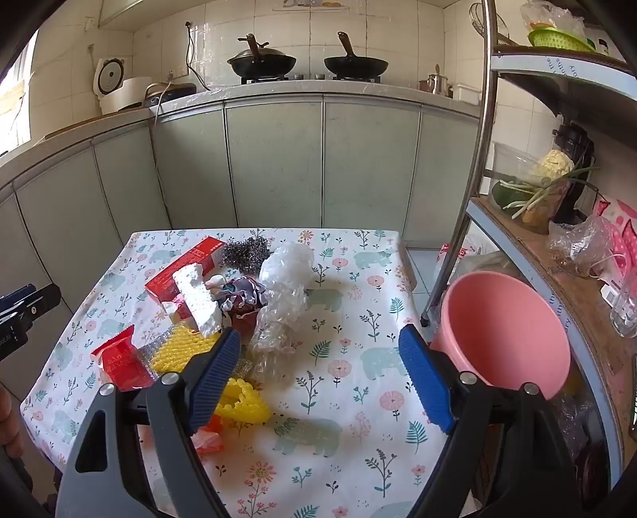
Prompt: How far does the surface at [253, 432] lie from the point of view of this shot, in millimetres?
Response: 169

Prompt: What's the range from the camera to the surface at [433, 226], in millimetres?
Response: 1129

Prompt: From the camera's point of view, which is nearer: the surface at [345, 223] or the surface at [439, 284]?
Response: surface at [439, 284]

